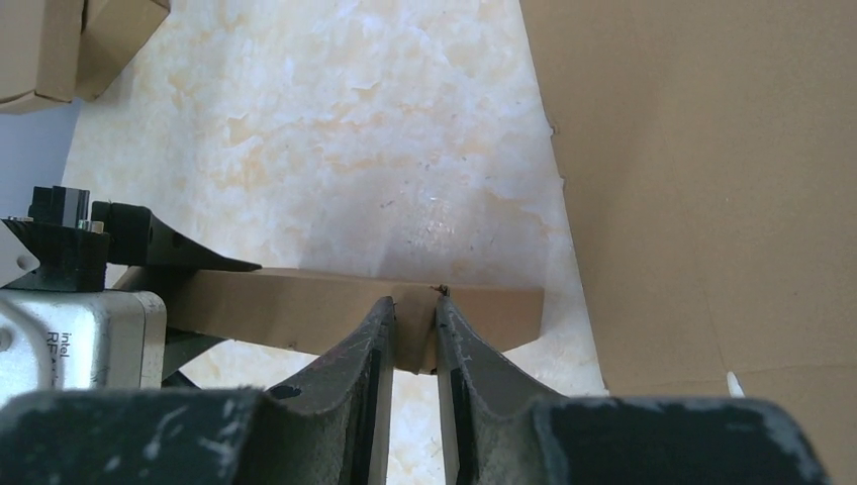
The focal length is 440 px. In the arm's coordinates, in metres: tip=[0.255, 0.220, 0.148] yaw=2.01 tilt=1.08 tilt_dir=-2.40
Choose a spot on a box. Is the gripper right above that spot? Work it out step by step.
Box: pixel (700, 93)
Where the gripper would land: (417, 305)
Gap right in the image ≈ 0.098 m
Gap up in the image ≈ 0.111 m
Image right, in the arm's axes = (cos(yaw), sin(yaw)) = (cos(2.01), sin(2.01)) = (-0.425, 0.905)
Image up, in the arm's axes = (-sin(yaw), cos(yaw)) = (-0.905, -0.425)
Move = gap right * image right + gap up * image up = 0.098 * (-0.425, 0.905) + 0.111 * (-0.905, -0.425) = (-0.142, 0.042) m
Goal = tip + move = (0.255, 0.220) + (-0.142, 0.042) = (0.113, 0.262) m
Distance to move = sqrt((-0.142)^2 + 0.042^2) = 0.148 m
Lined up (within 0.02 m)? 0.148 >= 0.02, so no
